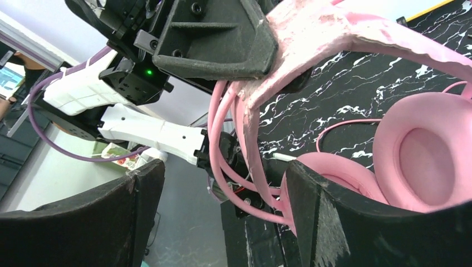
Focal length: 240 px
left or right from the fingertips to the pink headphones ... right
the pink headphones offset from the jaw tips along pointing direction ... 26 mm
